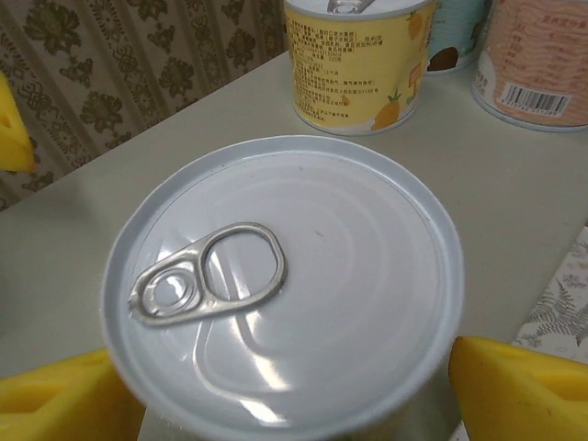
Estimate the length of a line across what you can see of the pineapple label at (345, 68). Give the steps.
Physical size ≈ 6.7 cm
Opposite edges: (293, 69), (425, 68)
Size in pixels = sqrt((425 - 293)^2 + (69 - 68)^2) = 132 px
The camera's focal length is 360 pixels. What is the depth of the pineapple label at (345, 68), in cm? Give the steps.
Distance from the camera = focal length * physical size / size in pixels = 360 * 6.7 / 132 = 18.3 cm
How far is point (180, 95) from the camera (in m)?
0.66
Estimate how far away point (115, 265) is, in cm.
8.5
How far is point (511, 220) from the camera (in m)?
0.15
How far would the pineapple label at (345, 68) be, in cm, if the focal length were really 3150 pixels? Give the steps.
Distance from the camera = focal length * physical size / size in pixels = 3150 * 6.7 / 132 = 159.9 cm
